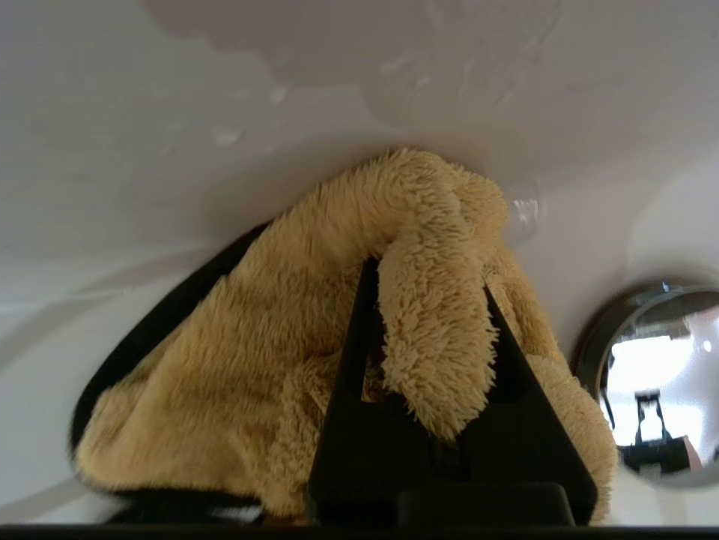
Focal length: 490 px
The cloth at (293, 330) is how far from the basin floor at (80, 149)?
A: 0.05 m
B: 0.08 m
B
So how far is the mustard-yellow fluffy towel at (252, 353) from the point at (138, 113)?
A: 0.12 m
B: 0.07 m
C: 0.04 m
D: 0.22 m
B
Depth of the cloth at (293, 330) from the viewer?
A: 0.08 m
B: 0.21 m
C: 0.34 m
D: 0.13 m
D
Guess how far the basin floor at (80, 149) is from the lens.
A: 0.14 m
B: 0.07 m
C: 0.05 m
D: 0.10 m
A
What's the distance between the point at (468, 77) and the point at (372, 34)?
A: 0.06 m
B: 0.03 m
C: 0.11 m
D: 0.02 m
B
